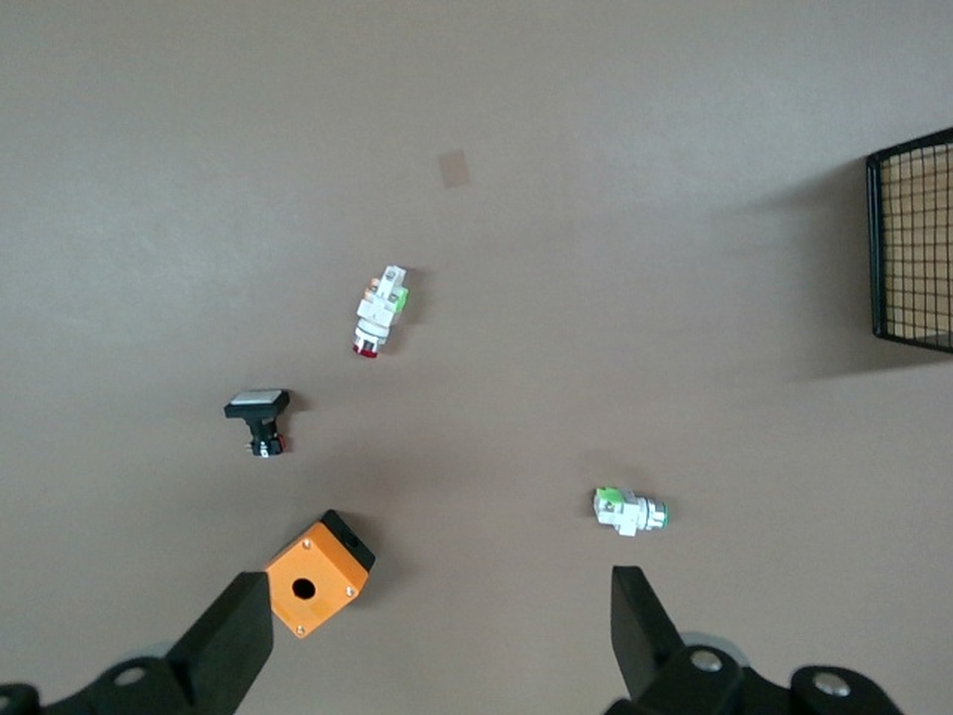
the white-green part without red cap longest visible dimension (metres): 0.069
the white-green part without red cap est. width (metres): 0.037
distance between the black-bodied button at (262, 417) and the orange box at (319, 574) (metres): 0.150
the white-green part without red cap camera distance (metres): 0.511
